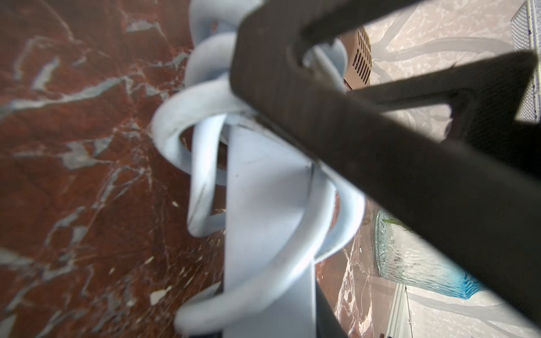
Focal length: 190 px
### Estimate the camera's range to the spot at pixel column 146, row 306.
Approx. 7.8 cm

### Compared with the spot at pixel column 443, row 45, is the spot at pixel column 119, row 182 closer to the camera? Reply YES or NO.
YES

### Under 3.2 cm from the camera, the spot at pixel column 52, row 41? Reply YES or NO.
NO

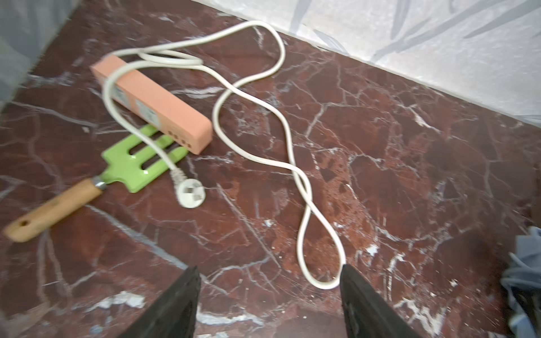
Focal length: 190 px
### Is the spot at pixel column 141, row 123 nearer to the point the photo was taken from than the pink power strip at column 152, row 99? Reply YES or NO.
NO

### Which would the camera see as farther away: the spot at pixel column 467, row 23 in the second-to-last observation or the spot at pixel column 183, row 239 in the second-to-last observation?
The spot at pixel column 467, row 23 in the second-to-last observation

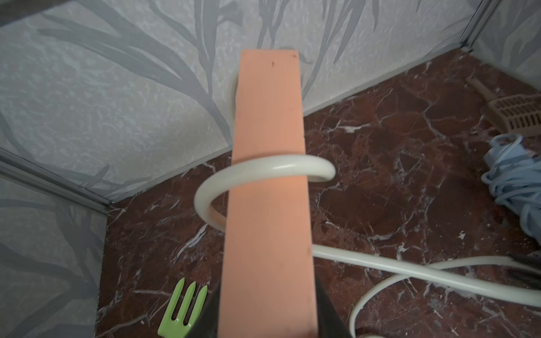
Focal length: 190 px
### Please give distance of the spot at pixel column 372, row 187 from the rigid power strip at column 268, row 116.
Approx. 39.8 cm

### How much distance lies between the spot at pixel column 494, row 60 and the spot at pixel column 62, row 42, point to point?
Approx. 106.0 cm

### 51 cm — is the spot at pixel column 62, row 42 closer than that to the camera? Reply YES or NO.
YES

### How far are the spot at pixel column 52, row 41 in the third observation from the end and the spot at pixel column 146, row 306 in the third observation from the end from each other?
Approx. 9.7 cm

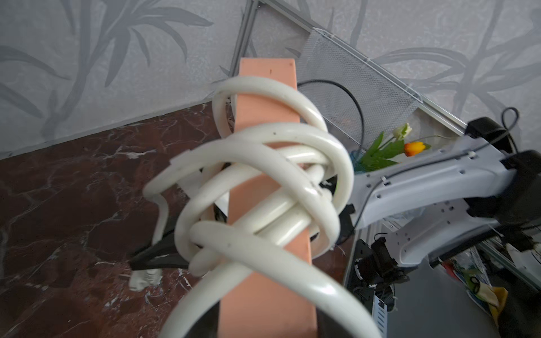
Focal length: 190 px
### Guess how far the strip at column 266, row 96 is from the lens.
Approx. 8.2 cm

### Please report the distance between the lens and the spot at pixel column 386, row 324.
Approx. 47.1 cm

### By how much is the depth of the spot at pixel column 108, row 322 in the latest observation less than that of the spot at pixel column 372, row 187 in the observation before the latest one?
12.1 cm

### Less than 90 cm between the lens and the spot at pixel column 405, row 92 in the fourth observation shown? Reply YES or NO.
YES

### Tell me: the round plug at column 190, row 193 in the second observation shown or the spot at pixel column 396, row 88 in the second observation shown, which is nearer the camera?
The round plug at column 190, row 193 in the second observation shown

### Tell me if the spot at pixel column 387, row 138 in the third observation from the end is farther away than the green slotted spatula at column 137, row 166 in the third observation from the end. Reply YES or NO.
YES

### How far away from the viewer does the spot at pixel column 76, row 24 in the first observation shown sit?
Approx. 6.8 cm

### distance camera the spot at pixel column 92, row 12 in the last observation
Approx. 37.5 cm

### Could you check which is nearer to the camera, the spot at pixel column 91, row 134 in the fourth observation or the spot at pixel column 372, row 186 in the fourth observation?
The spot at pixel column 372, row 186 in the fourth observation

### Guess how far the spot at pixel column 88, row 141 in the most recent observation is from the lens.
Approx. 45.5 cm

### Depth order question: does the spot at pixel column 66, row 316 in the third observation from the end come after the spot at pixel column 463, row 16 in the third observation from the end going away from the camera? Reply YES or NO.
NO

